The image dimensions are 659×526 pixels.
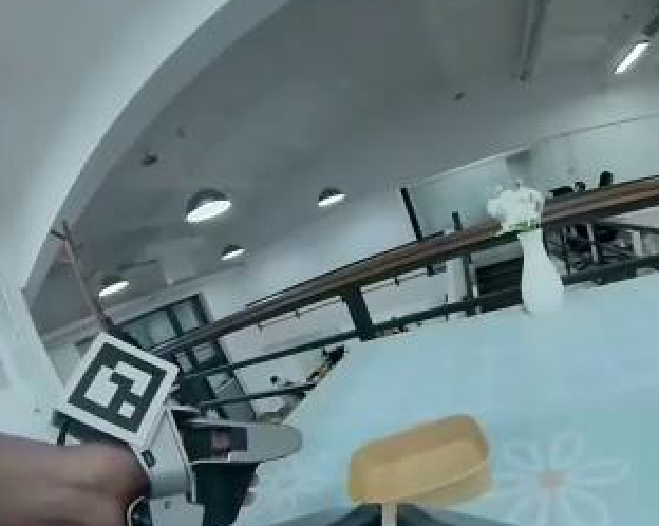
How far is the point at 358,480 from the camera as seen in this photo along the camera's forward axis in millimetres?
318

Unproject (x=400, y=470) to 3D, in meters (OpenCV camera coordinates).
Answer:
(0.082, 0.257, 0.338)

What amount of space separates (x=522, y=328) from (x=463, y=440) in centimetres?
39.0

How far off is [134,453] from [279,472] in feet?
1.12

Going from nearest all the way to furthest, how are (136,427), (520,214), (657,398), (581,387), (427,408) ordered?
(136,427) → (657,398) → (581,387) → (427,408) → (520,214)

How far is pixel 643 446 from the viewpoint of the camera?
0.19m

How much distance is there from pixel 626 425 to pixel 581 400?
0.08m

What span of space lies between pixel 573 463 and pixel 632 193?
860 mm

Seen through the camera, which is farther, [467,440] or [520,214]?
[520,214]

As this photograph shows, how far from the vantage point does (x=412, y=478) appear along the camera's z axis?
31.4cm

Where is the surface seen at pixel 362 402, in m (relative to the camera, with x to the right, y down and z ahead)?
(0.058, 0.269, 0.580)

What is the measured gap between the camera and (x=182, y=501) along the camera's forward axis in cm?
18.2

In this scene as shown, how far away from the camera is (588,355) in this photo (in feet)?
1.31

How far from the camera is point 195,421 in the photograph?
21.9 centimetres

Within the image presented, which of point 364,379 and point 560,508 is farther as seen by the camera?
point 364,379

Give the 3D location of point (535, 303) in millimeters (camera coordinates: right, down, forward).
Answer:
(484, 77, 660)

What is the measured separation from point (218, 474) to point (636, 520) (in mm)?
352

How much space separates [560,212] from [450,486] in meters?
0.83

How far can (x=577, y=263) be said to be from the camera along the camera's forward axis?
9.649 ft

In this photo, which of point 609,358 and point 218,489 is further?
point 609,358

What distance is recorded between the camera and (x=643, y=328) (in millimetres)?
394

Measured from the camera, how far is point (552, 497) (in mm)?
199

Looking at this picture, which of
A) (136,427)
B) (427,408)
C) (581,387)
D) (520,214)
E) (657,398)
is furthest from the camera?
(520,214)
